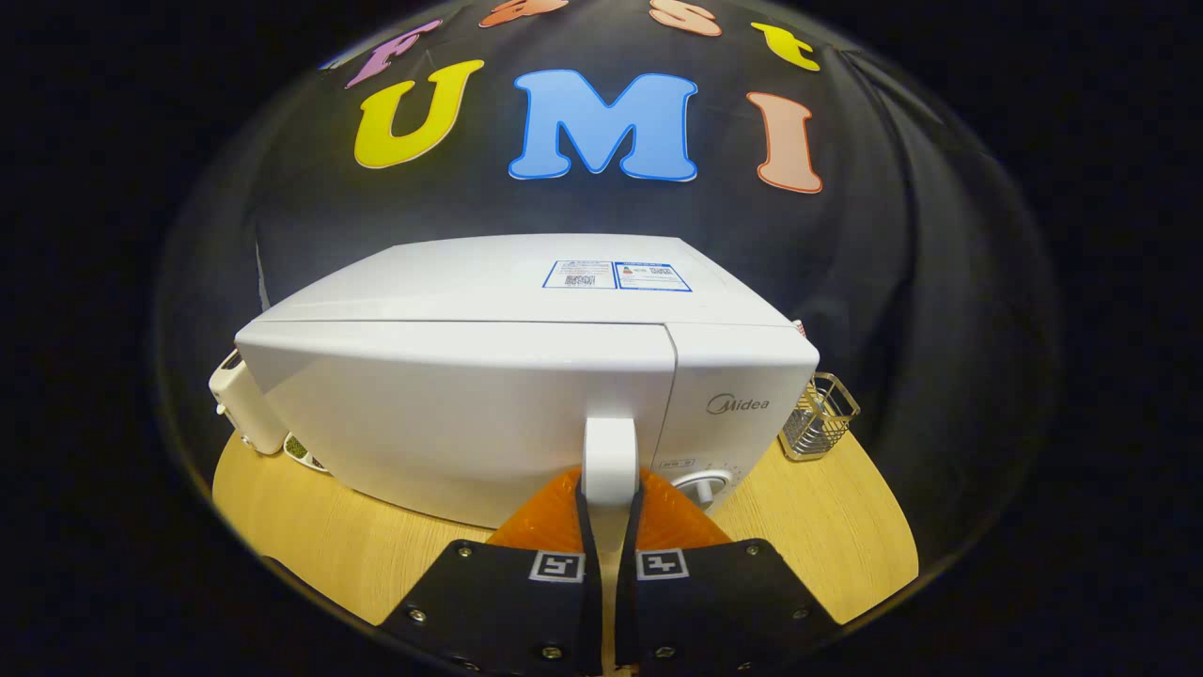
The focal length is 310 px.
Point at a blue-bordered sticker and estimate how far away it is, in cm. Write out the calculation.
Location: (641, 275)
Edges: (615, 275), (681, 278)
Apparent size = √((681 - 615)² + (278 - 275)²) = 66 px
Actual size ≈ 4.0 cm
Distance = focal length · actual size / apparent size = 310 · 4.0 / 66 = 18.8 cm
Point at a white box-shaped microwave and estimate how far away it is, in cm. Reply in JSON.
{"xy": [436, 363], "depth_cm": 10.4}
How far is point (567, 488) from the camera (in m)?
0.11
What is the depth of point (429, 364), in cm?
10.4
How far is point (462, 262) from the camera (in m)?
0.21
